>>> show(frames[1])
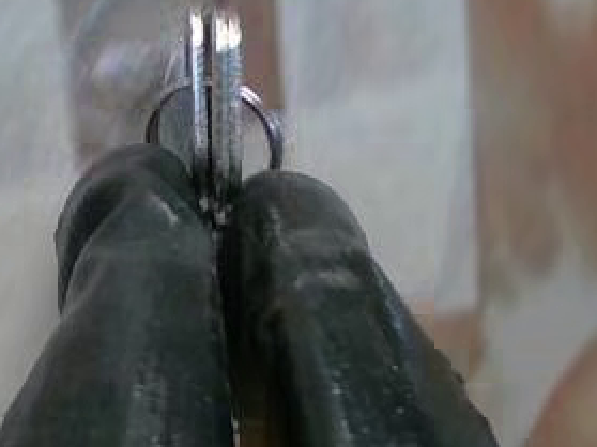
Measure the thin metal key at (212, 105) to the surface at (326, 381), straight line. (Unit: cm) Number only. 5.9
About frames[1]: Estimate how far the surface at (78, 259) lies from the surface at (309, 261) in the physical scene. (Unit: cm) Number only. 2.7
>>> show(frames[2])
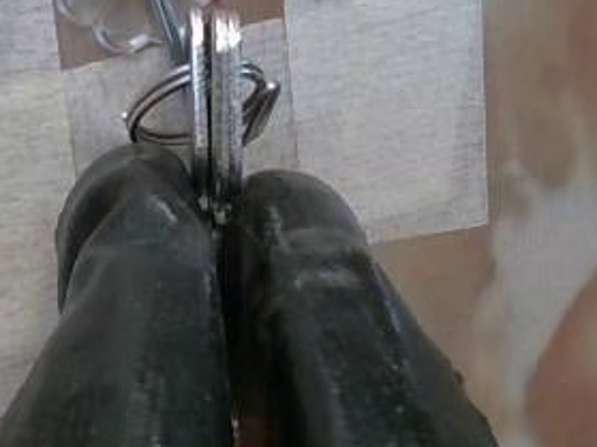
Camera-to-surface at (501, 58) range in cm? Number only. 14.0
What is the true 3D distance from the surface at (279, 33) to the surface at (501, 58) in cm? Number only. 4.2
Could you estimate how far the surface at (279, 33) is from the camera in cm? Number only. 11.6
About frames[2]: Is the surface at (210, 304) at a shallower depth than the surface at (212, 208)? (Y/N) Y
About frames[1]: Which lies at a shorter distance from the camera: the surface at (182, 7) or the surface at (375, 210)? surface at (182, 7)
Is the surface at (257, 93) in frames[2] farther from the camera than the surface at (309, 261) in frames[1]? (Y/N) Y
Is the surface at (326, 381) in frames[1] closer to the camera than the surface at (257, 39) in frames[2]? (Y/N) Y
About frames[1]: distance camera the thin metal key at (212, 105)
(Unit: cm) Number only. 11.4
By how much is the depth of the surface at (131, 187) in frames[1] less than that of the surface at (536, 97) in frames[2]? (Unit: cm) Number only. 4.9
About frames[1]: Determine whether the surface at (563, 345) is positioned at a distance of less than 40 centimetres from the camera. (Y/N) Y
